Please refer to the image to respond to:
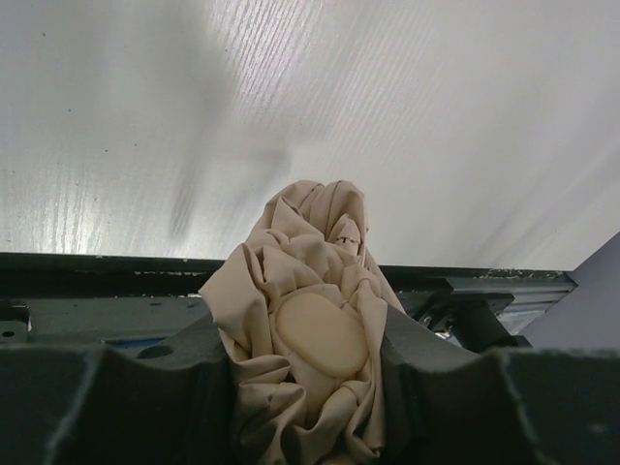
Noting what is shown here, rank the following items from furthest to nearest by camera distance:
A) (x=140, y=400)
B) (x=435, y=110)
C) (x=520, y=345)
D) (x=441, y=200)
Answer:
(x=520, y=345)
(x=441, y=200)
(x=435, y=110)
(x=140, y=400)

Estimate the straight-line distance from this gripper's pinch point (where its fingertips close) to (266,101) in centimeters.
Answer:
11.0

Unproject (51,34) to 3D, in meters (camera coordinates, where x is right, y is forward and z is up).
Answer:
(-0.105, 0.151, 0.079)

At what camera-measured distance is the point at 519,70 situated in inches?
10.40

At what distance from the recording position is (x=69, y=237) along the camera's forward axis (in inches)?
8.59

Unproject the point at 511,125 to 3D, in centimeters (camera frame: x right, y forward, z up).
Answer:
(16.2, 30.3, 8.5)

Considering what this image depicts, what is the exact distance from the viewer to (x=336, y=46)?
0.665 ft

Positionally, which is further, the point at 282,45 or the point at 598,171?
the point at 598,171

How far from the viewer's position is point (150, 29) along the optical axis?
0.164 m

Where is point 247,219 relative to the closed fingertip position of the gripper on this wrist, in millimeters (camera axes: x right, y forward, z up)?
(-43, 115, 26)

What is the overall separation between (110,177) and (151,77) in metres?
0.060

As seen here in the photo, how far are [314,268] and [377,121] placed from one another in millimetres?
174

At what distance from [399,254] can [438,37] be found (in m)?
0.205

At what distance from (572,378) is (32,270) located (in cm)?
28.6

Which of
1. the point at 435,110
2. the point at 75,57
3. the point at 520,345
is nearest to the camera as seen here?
the point at 75,57

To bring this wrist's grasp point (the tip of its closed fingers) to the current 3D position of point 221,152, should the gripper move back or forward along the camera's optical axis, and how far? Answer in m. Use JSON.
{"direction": "forward", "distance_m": 0.070}

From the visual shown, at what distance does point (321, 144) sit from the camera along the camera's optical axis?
9.62 inches

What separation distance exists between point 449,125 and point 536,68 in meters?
0.074

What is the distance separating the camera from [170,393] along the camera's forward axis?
0.160ft

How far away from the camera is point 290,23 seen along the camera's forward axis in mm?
186

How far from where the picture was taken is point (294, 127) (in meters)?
0.228

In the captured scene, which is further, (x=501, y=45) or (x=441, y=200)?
(x=441, y=200)

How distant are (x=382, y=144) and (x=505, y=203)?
19.6 cm

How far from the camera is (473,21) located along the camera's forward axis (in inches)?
8.79

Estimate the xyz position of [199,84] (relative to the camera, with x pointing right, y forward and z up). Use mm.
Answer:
(-56, 188, 73)

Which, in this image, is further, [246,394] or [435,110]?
[435,110]

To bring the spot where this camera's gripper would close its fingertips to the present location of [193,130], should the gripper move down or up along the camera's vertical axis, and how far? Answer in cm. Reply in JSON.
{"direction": "up", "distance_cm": 7.2}
